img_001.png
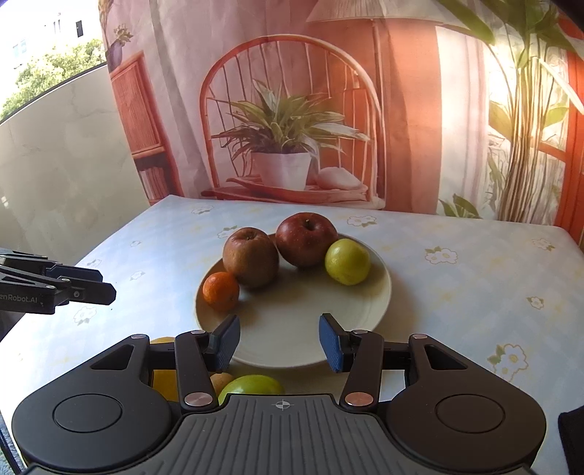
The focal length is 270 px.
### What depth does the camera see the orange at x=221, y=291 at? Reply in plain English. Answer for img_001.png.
Around 25.8 cm.

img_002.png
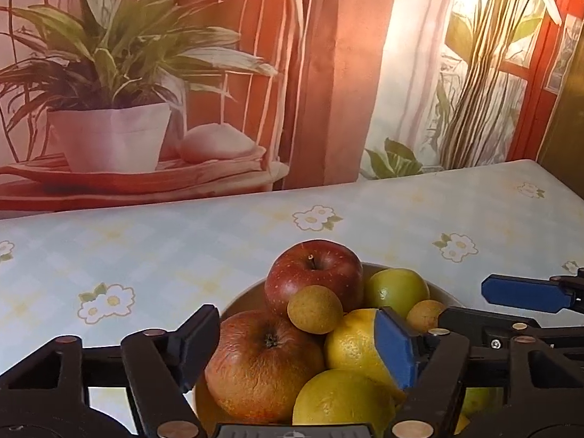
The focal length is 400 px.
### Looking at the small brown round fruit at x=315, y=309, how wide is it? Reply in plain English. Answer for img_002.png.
Maybe 2.9 cm.

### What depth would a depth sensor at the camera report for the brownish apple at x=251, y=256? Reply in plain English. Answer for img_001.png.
Approximately 27.2 cm.

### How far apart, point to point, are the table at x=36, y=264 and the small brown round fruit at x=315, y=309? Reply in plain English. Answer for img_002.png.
My estimate is 24.3 cm.

